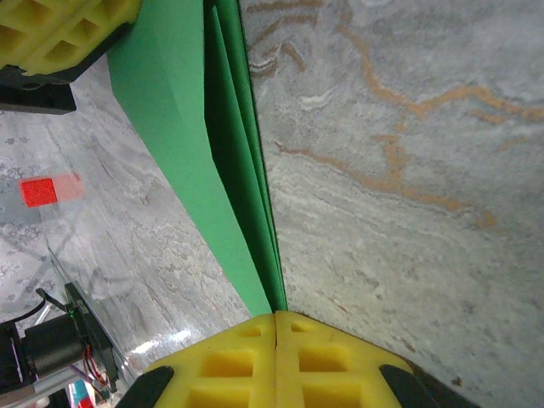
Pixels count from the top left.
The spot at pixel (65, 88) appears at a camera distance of 6.0 in.
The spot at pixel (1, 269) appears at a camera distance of 24.2 in.
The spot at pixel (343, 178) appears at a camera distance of 2.7 in.
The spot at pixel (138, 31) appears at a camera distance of 4.4 in.
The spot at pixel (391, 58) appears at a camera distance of 2.1 in.
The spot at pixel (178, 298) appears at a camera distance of 6.2 in.
